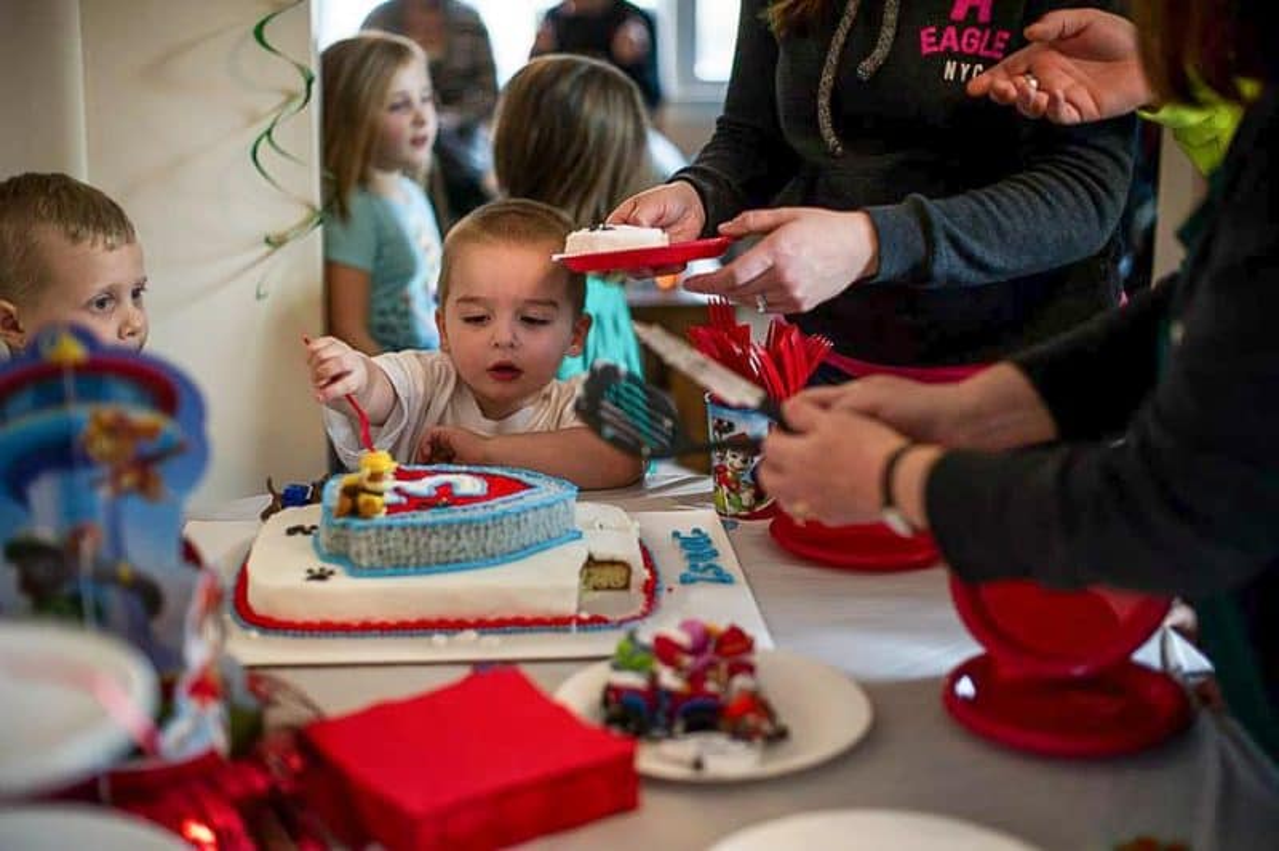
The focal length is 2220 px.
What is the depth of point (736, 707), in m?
1.56
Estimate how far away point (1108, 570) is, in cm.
143.8
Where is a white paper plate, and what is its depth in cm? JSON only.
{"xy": [792, 698], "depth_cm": 163.7}
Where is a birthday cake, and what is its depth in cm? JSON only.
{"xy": [443, 555], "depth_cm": 183.4}
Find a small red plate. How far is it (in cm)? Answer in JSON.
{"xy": [1067, 707], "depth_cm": 162.7}
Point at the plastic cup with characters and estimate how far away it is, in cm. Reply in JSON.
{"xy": [737, 461], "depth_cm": 215.0}
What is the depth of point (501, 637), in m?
1.77
